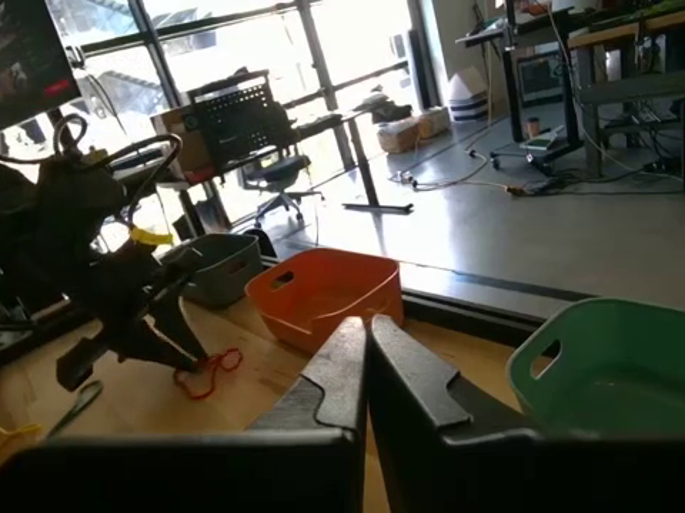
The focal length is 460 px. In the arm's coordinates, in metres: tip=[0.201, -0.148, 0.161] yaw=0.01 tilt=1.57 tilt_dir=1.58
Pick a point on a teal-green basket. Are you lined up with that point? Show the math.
Teal-green basket: at (647, 372)
Where the gripper would land if lowered vertically: below the picture
Error right in the picture: about 0.147 m
Error up in the picture: about 0.141 m
Picture right, in the arm's axes = (cos(yaw), sin(yaw)) = (cos(0.01), sin(0.01)) = (1.000, 0.010)
Picture up, in the arm's axes = (-sin(yaw), cos(yaw)) = (-0.010, 1.000)
Move = error right * picture right + error up * picture up = 0.147 * (1.000, 0.010) + 0.141 * (-0.010, 1.000) = (0.146, 0.142) m
Target = tip + move = (0.201, -0.148) + (0.146, 0.142) = (0.347, -0.006) m
Length of the move = sqrt(0.146^2 + 0.142^2) = 0.204 m
Lined up (within 0.02 m)? 0.204 >= 0.02, so no
